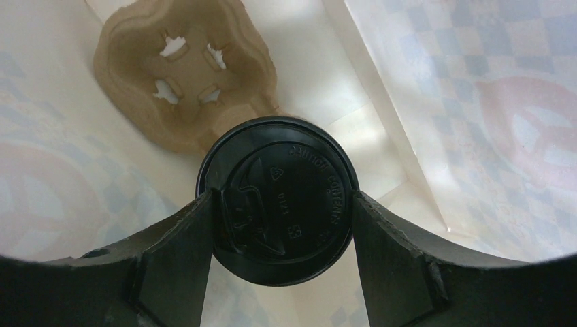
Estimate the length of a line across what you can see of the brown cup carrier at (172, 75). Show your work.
Real size ≈ 12.2 cm
Edge pixels: (116, 105), (257, 31)
Size in the image = √((257 − 116)² + (105 − 31)²) = 159 px
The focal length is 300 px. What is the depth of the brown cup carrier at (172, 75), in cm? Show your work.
Distance = focal length × real size ÷ size in the image = 300 × 12.2 ÷ 159 = 23.0 cm
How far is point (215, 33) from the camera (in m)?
0.230
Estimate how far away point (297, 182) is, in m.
0.141
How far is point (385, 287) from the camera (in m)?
0.095
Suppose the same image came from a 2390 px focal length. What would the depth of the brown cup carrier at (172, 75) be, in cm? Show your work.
Distance = focal length × real size ÷ size in the image = 2390 × 12.2 ÷ 159 = 183.4 cm
